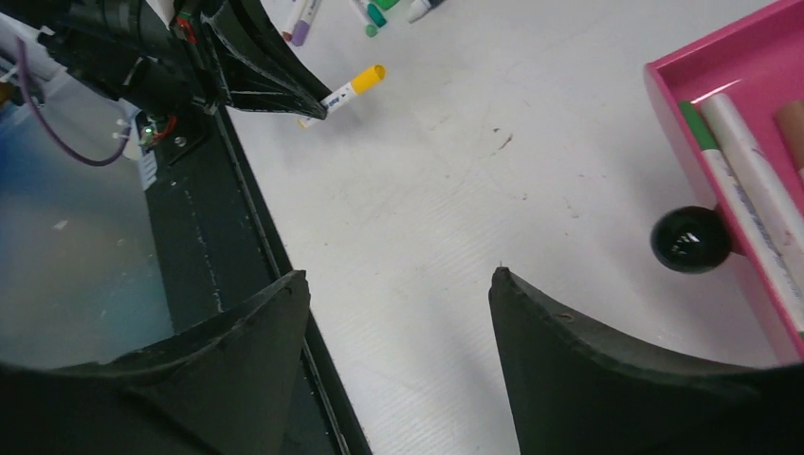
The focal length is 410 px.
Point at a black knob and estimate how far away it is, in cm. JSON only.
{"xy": [690, 239], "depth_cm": 17.3}
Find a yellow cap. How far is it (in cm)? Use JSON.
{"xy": [373, 75], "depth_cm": 30.3}
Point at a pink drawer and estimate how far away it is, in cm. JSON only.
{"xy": [743, 62], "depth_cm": 19.4}
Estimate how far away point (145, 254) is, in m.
0.49
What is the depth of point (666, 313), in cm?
27.6
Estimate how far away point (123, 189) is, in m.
0.55
